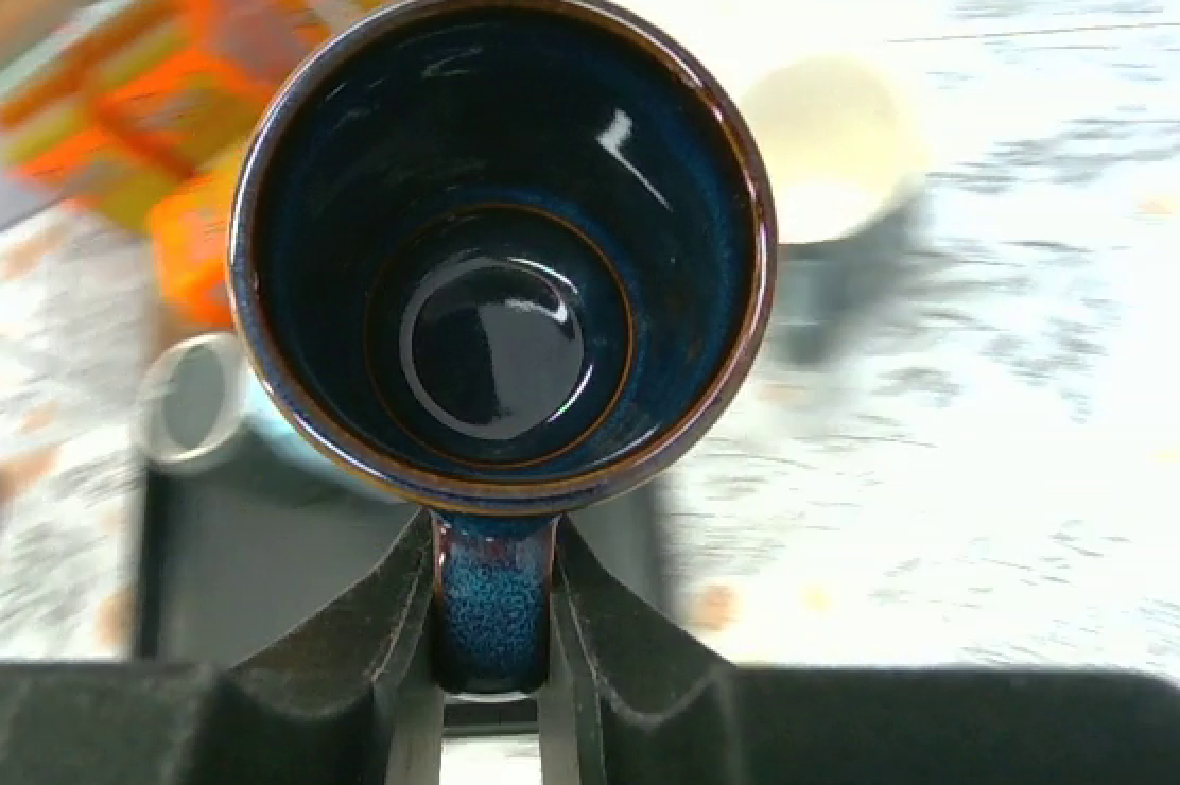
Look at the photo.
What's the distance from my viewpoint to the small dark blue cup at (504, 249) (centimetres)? Close to 13.9 cm.
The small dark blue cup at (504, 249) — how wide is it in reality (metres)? Close to 0.059 m.
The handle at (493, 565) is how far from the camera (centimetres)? 10.6 cm from the camera.
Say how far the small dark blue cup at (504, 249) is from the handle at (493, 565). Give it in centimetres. Just about 5.7 cm.
